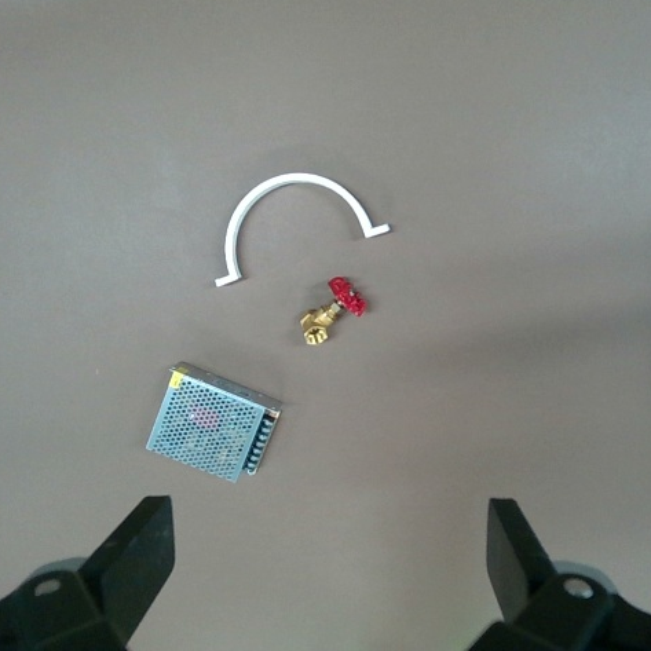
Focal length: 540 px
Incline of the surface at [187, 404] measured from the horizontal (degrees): 5 degrees
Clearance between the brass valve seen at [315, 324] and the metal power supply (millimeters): 79 millimeters
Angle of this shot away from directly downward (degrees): 10 degrees
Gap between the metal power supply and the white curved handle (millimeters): 94 millimeters
